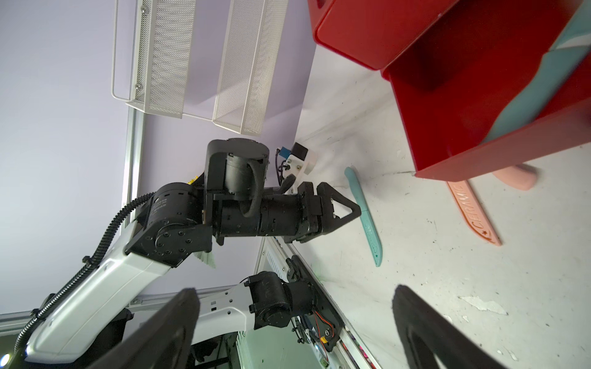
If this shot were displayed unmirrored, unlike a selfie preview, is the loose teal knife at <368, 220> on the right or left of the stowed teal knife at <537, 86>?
Left.
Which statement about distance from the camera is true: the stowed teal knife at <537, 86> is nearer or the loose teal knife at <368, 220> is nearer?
The stowed teal knife is nearer.
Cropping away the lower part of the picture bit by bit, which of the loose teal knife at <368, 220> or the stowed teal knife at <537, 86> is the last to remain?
The stowed teal knife.
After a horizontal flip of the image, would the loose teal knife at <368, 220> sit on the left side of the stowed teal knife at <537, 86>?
No.
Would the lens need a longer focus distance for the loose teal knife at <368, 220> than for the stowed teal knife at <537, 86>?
Yes.
